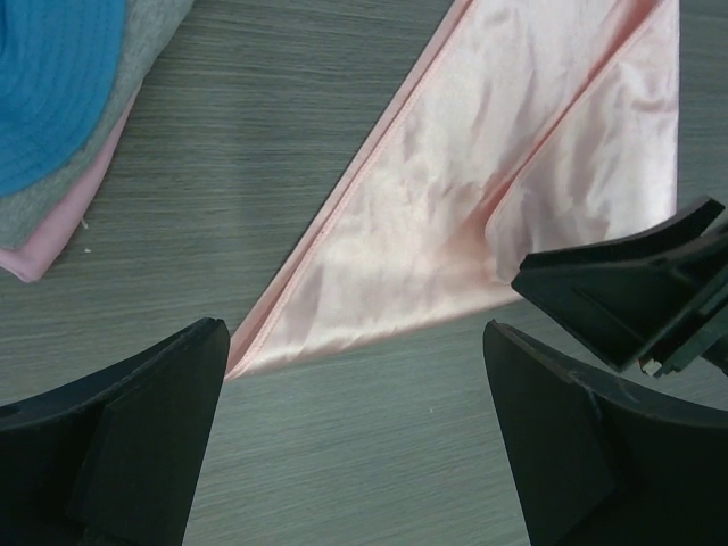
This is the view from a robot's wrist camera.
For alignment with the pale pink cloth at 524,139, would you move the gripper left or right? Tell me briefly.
Right for the pale pink cloth at 524,139.
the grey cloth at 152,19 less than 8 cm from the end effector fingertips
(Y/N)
N
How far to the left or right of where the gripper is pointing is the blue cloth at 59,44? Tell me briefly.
Best guess: 13.9 cm to the left.
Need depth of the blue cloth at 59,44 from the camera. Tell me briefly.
Around 20.8 cm.
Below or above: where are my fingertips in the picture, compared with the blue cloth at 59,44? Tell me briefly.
The fingertips appear below the blue cloth at 59,44 in the picture.
